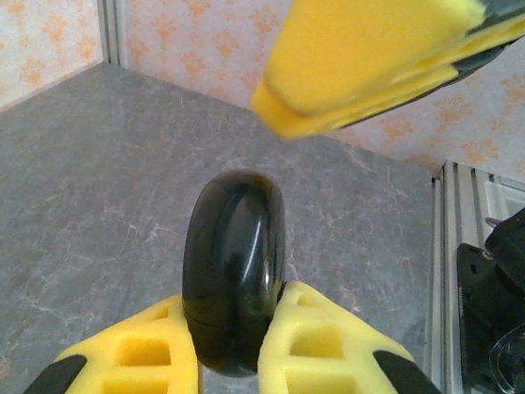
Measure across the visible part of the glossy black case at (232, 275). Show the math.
True size ≈ 4.5 cm
Opposite edges: (226, 374), (240, 169)
Apparent size = √((240 − 226)² + (374 − 169)²) = 205 px
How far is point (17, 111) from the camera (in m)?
0.64
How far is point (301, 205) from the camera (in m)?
0.54
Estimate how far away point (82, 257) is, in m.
0.43
